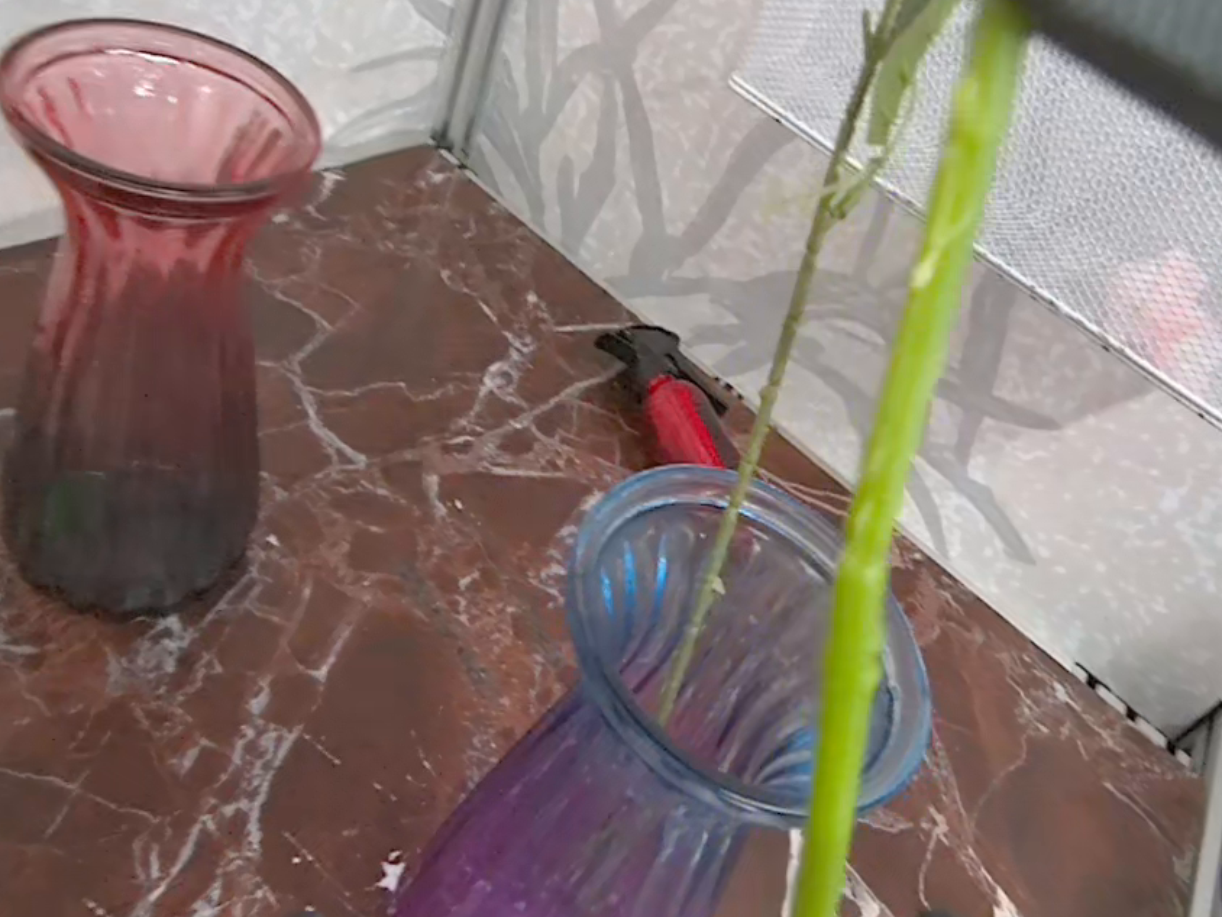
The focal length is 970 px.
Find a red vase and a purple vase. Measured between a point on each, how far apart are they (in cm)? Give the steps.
Red vase: at (167, 132), depth: about 35.9 cm
Purple vase: at (553, 904), depth: about 29.0 cm
Offset in the image plane: about 27.6 cm
Depth offset = 35.9 - 29.0 = 6.9 cm
Distance = sqrt(offset in the image plane^2 + depth offset^2) = sqrt(27.6^2 + 6.9^2) = 28.4 cm
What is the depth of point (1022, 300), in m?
0.652
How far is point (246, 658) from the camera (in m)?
0.435
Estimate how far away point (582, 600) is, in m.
0.237
